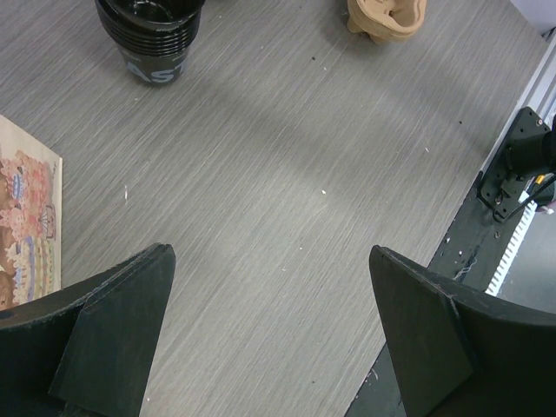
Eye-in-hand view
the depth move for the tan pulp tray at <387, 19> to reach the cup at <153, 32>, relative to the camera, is closer
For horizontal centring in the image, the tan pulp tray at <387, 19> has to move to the left.
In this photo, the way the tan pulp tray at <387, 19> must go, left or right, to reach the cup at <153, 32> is left.
